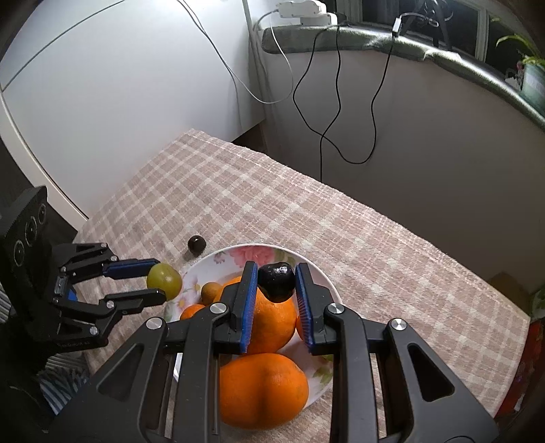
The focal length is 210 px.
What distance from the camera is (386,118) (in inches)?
15.09

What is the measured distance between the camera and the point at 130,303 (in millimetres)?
125

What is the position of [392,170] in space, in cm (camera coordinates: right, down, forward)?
(30.8, -11.6, 47.3)

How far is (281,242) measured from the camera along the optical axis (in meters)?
0.248

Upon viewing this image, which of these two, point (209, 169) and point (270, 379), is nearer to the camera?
point (270, 379)

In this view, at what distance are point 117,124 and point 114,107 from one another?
40 mm

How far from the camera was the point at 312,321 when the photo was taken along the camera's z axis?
72mm

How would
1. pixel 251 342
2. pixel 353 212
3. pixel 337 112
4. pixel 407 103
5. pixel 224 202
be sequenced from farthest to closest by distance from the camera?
pixel 337 112, pixel 407 103, pixel 224 202, pixel 353 212, pixel 251 342

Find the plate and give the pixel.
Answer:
(329, 283)

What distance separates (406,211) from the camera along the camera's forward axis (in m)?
0.518

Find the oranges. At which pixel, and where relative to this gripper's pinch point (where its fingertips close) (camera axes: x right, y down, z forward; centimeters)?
(262, 388), offset (-0.8, 6.8, -3.5)

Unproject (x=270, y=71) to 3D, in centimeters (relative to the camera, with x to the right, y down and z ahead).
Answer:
(-1.1, -41.6, 50.3)

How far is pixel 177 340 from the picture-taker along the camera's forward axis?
0.062 metres

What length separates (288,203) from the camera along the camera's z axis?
0.281 metres

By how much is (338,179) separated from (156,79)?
0.581 metres

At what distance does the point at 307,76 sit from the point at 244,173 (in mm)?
319

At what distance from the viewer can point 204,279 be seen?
205 millimetres

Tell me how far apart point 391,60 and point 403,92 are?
71 mm

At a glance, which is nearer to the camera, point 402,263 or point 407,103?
point 402,263

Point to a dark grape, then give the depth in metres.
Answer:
[277, 281], 0.115 metres
